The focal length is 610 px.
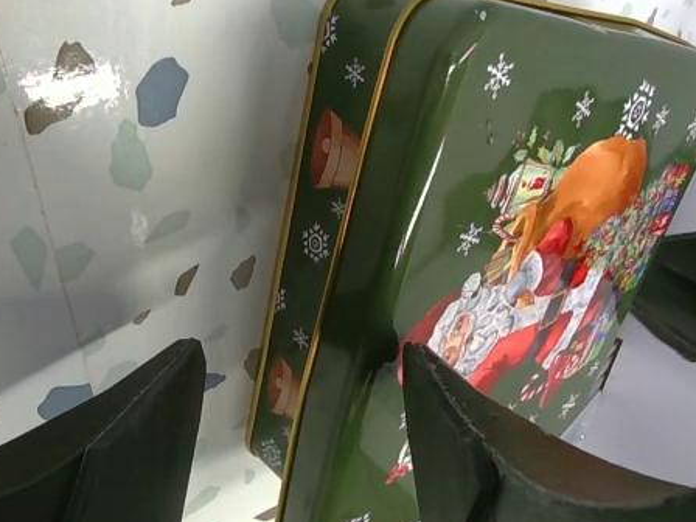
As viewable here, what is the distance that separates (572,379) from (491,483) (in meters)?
0.198

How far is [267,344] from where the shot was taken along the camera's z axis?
0.190 m

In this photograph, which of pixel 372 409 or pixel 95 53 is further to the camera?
pixel 372 409

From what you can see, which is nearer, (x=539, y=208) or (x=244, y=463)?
(x=539, y=208)

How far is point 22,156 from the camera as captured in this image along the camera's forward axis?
11.6 centimetres

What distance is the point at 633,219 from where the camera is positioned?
0.214 m

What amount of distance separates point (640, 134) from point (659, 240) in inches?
2.94

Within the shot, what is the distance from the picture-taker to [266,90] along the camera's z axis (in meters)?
0.154

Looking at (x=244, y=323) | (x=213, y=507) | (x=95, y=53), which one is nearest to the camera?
(x=95, y=53)

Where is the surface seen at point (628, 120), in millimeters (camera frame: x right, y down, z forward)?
(82, -41, 176)

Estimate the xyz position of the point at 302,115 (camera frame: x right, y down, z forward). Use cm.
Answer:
(-1.3, -4.0, 16.6)

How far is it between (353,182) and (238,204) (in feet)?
0.128

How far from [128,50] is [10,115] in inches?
1.05

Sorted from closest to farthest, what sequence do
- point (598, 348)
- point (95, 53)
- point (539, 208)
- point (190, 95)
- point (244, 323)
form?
point (95, 53)
point (190, 95)
point (539, 208)
point (244, 323)
point (598, 348)

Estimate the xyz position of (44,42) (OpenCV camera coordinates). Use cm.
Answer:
(-5.7, -4.1, 11.0)

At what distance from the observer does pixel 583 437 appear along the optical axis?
76.4 cm

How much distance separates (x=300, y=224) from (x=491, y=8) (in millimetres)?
74

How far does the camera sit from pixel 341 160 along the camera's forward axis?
0.149 meters

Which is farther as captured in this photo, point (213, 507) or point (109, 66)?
point (213, 507)

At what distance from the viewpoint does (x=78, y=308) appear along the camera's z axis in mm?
141

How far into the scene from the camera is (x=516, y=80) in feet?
0.436

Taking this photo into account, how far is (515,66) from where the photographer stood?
5.13 inches

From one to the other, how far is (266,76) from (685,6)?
1.065 ft
